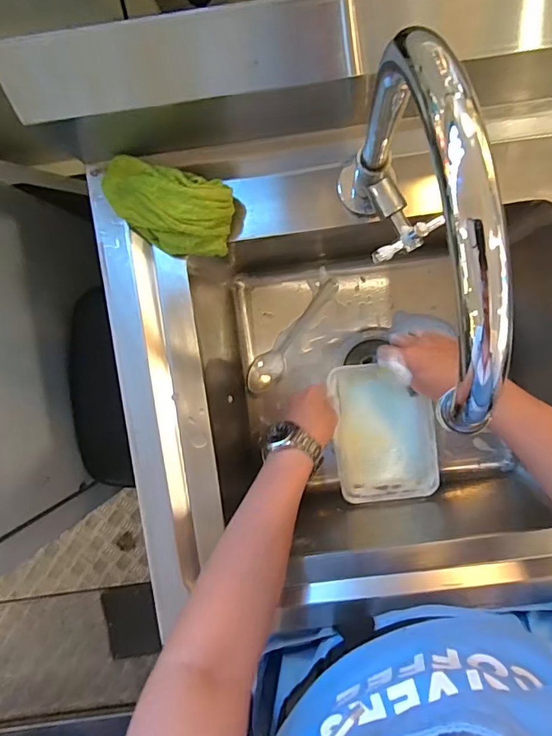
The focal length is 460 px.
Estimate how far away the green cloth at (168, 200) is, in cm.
40.3
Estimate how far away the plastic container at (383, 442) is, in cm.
59.0
